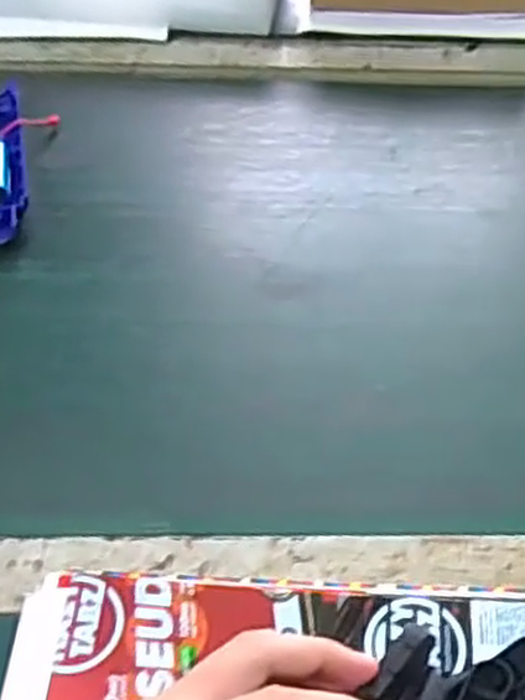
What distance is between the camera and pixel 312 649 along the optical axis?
1.057ft

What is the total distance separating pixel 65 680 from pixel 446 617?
0.531 feet

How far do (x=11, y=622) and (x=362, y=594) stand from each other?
0.505ft

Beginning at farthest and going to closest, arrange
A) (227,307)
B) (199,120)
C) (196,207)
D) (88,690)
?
(199,120) → (196,207) → (227,307) → (88,690)

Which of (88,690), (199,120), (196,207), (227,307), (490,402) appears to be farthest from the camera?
(199,120)

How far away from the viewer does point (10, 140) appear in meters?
0.610

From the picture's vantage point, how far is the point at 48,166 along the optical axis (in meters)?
0.619

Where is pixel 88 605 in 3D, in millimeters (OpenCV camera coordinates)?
(-74, 109, 374)

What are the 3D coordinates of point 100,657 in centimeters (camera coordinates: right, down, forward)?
(-6.6, 12.8, 36.2)

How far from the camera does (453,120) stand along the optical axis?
25.62 inches

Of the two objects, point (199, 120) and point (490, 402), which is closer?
point (490, 402)

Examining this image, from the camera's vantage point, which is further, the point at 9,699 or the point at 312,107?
the point at 312,107

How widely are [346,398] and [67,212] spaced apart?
23.7cm

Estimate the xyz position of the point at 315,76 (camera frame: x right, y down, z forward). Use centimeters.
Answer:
(4.3, -21.6, 68.9)

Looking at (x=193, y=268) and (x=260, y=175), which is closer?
(x=193, y=268)

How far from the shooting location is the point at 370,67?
2.277 feet

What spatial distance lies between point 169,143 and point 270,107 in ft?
0.282

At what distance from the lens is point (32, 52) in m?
0.719

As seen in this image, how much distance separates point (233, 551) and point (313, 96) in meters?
0.399

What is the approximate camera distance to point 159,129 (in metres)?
0.652

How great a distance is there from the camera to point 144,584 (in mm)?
378

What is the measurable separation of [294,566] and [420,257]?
22.8 centimetres

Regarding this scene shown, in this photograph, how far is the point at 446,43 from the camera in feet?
2.325
